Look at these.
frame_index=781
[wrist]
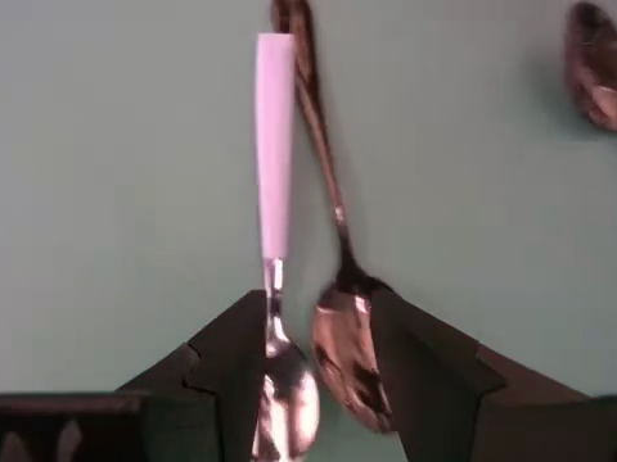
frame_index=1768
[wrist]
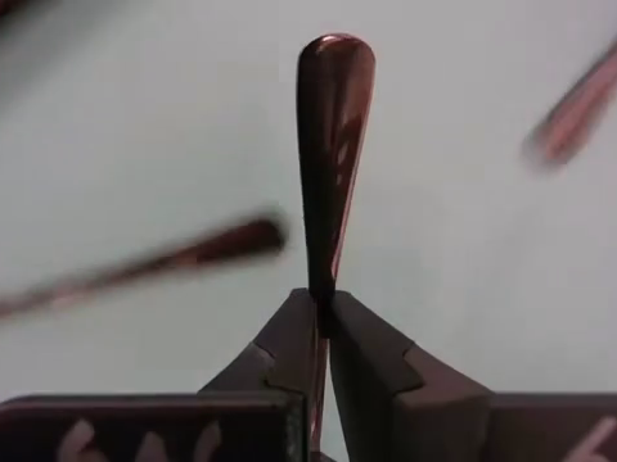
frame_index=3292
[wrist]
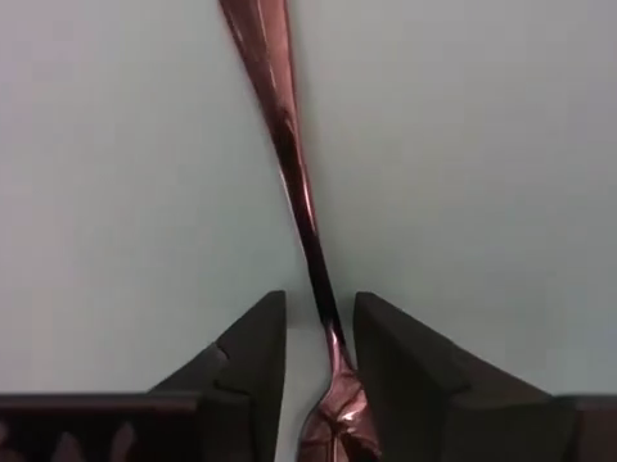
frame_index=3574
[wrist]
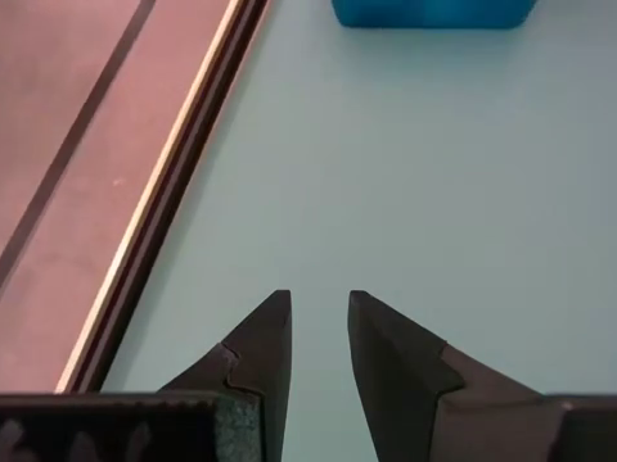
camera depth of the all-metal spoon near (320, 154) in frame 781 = 6.3 inches.
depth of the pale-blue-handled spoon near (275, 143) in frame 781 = 6.0 inches.
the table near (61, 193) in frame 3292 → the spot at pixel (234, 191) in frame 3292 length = 1.4 inches.
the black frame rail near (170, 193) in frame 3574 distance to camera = 14.2 inches.
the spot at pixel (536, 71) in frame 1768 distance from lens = 6.4 inches.
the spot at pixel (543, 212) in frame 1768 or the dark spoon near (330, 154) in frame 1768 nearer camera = The dark spoon near (330, 154) in frame 1768.
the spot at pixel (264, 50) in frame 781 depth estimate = 6.3 inches.
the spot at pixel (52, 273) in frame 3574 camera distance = 54.4 inches.
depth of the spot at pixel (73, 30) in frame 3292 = 3.0 inches.
